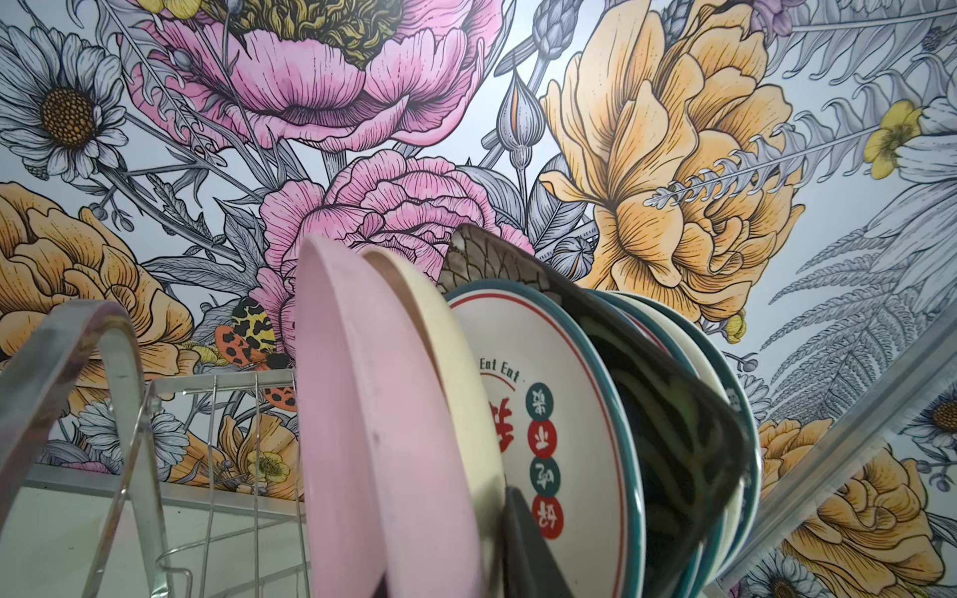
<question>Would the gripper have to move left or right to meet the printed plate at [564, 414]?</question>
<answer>right</answer>
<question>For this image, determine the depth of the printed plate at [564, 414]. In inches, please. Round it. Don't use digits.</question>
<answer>six inches</answer>
